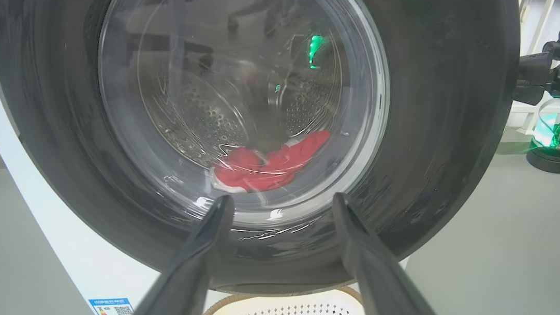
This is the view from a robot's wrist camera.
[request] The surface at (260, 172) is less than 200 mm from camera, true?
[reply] no
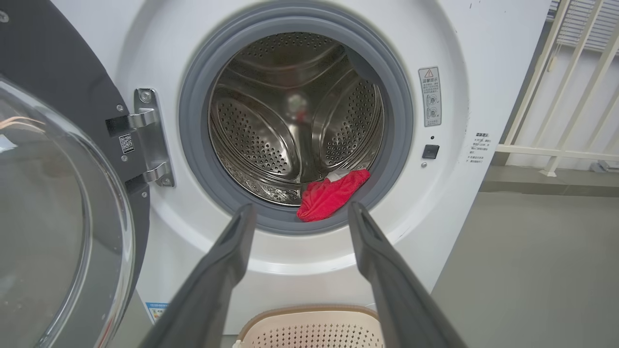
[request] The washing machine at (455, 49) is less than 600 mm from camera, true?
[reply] yes
